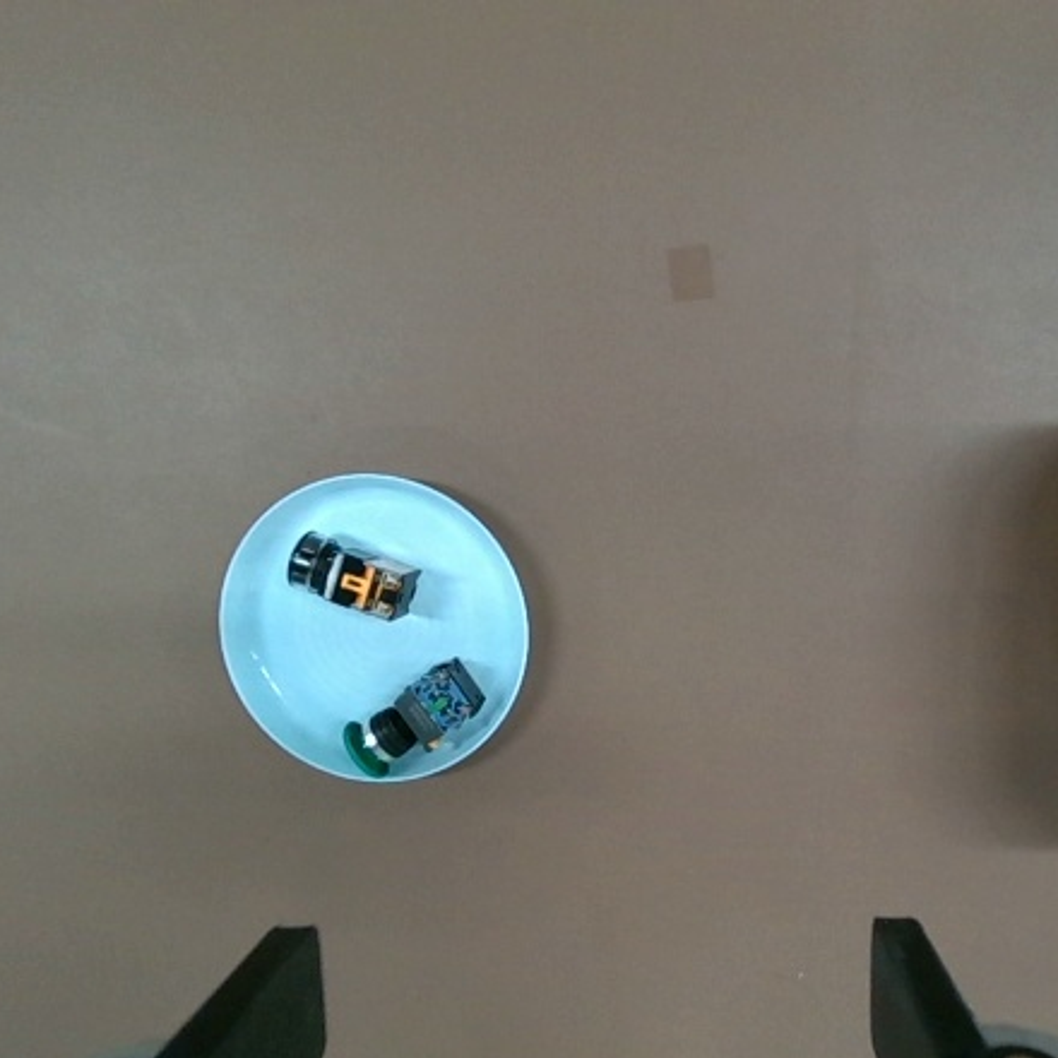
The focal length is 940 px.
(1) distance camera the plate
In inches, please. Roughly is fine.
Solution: 22 inches
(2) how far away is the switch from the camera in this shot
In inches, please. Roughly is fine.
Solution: 21 inches
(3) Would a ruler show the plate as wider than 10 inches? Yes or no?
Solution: no
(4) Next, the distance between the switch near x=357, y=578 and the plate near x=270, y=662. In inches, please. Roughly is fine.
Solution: 4 inches
